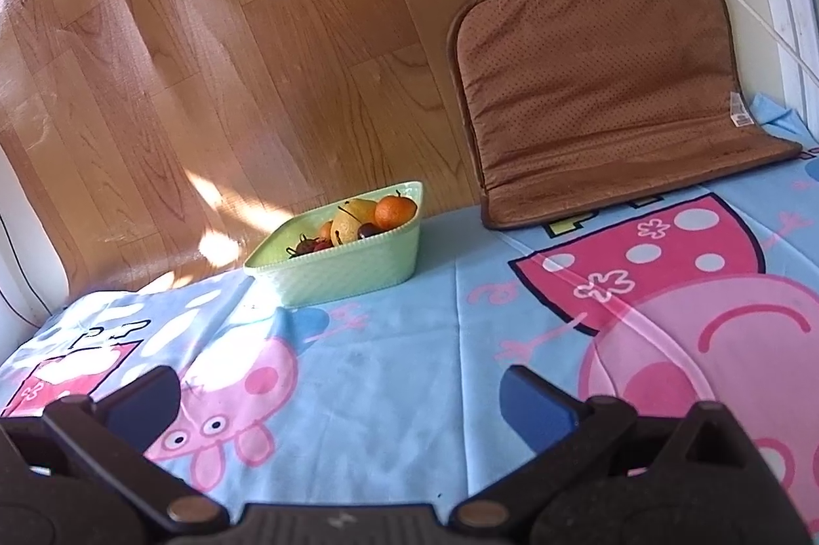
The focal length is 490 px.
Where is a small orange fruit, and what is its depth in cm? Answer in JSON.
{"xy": [395, 210], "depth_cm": 45.9}
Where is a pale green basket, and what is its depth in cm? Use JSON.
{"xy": [373, 263], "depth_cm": 42.3}
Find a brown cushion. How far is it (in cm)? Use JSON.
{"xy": [595, 86], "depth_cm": 49.1}
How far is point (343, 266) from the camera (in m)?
0.427
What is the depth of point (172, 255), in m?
0.727
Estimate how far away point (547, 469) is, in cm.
6.4
